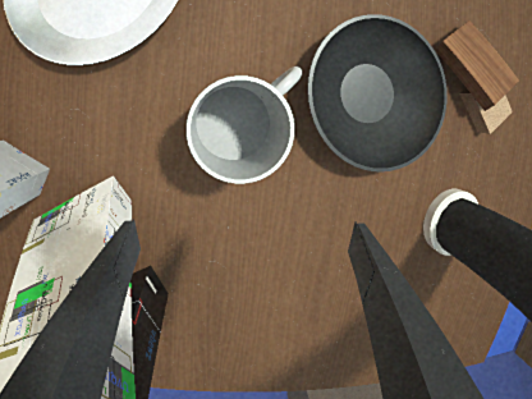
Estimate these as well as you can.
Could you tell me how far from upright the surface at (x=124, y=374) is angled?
0°

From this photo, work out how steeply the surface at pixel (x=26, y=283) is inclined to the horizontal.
68°

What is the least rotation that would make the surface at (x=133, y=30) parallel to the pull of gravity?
52°

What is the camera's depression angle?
73°

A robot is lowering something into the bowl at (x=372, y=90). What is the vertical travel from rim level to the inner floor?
0.042 m

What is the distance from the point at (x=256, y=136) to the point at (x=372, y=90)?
0.147 m

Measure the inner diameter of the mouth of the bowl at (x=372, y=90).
0.161 m

